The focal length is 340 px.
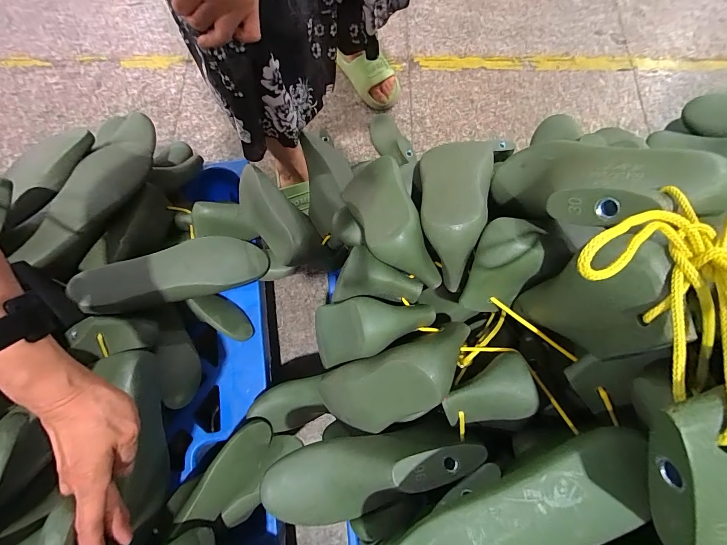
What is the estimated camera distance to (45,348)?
26.1cm

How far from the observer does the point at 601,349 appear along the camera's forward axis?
23.7 centimetres

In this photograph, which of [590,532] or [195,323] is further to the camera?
[195,323]

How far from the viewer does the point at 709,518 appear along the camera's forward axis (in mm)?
144

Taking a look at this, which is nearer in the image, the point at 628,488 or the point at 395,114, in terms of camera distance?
the point at 628,488

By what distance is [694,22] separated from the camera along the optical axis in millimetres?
829

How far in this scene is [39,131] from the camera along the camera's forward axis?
816 mm

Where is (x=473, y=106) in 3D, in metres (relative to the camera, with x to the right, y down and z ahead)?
(0.270, -0.406, 0.827)

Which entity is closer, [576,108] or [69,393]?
[69,393]

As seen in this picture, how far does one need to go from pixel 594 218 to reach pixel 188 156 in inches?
26.46

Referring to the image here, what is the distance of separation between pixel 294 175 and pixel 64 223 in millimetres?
381

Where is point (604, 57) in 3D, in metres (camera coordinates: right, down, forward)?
(0.588, -0.525, 0.828)

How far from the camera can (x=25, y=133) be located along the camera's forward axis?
81.4 cm

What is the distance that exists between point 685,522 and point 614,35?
1.09 m

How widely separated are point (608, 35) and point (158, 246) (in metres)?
1.13

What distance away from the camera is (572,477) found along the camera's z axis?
229 millimetres

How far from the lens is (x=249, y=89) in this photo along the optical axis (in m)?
0.43

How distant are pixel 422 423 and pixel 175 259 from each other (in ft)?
1.24

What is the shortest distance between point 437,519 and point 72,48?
1283 millimetres

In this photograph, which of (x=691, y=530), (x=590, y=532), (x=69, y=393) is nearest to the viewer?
(x=691, y=530)

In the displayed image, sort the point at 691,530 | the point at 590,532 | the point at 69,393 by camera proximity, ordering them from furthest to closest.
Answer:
the point at 69,393 > the point at 590,532 > the point at 691,530

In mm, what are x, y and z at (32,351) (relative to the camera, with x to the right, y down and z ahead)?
(-247, 59, 253)

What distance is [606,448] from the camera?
0.745 ft
